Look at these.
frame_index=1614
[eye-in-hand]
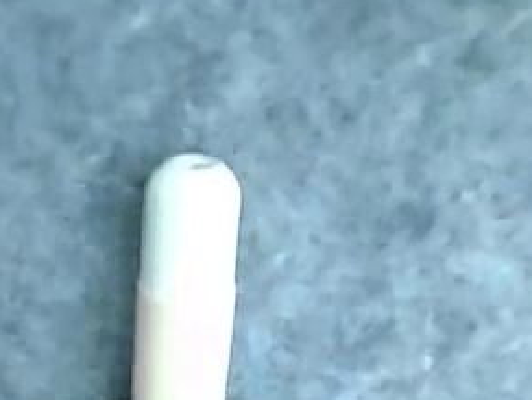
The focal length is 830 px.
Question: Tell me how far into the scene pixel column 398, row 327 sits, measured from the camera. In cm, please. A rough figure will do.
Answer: 11 cm

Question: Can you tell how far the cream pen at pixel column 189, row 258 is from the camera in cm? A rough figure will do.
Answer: 10 cm

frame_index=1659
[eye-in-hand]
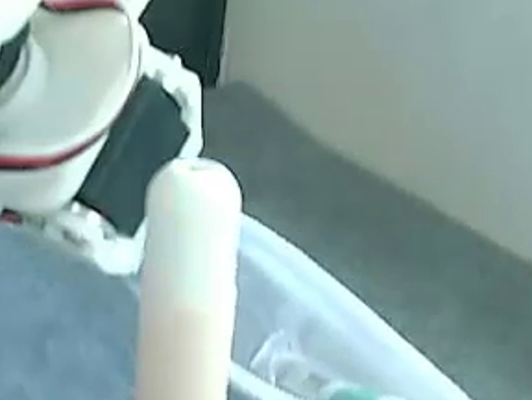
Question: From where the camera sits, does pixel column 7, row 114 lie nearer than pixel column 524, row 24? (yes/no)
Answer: yes

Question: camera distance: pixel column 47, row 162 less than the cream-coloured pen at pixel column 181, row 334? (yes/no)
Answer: no

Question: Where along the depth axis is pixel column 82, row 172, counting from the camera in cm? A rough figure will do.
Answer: 17 cm

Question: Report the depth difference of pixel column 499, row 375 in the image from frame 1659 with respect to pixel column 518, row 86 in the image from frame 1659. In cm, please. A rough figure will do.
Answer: -10 cm

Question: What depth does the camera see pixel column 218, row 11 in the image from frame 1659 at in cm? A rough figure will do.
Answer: 77 cm

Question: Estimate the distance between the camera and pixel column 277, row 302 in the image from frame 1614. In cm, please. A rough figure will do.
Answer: 11 cm

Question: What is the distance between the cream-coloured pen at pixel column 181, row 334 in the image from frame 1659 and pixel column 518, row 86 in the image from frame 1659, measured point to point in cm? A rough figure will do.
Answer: 48 cm

